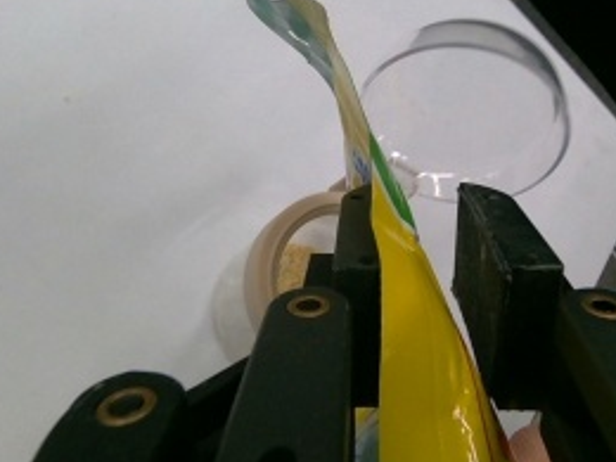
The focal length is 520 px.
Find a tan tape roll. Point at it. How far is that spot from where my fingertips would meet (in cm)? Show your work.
Where the fingertips would meet: at (417, 229), depth ≈ 11.2 cm
Tan tape roll: at (318, 204), depth ≈ 21.8 cm
Forward = object depth − fingertip depth = 21.8 − 11.2 = 10.6 cm
Right of the fingertips ≈ -3.2 cm
Down from the fingertips ≈ -0.9 cm
Distance = √(forward² + right² + down²) = √(10.6² + (-3.2)² + (-0.9)²) = 11.1 cm
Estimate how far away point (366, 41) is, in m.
0.37
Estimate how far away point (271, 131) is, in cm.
32.0
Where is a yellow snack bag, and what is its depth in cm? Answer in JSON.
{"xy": [444, 441], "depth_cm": 7.2}
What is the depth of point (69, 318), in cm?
24.6
